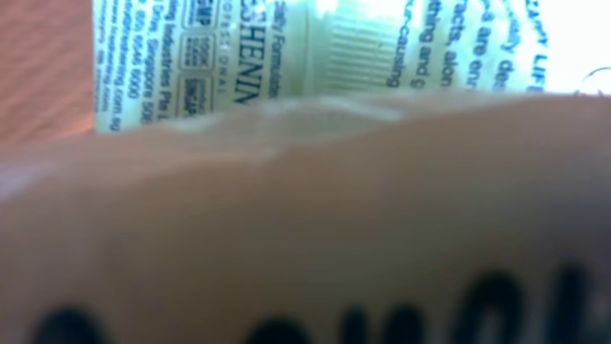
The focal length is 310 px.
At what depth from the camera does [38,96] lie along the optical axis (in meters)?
0.153

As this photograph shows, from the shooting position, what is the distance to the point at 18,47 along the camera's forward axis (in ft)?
0.491

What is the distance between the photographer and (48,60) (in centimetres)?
15.2

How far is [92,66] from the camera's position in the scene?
15.5cm

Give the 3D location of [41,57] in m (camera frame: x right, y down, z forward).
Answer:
(-0.131, -0.057, 0.151)

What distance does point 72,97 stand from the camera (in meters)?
0.155

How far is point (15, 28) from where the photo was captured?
149 millimetres

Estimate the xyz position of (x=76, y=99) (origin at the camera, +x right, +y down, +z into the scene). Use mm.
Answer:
(-117, -37, 156)

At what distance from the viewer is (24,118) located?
6.01 inches

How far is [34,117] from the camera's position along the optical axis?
0.503 ft

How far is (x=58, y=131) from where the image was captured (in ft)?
0.510
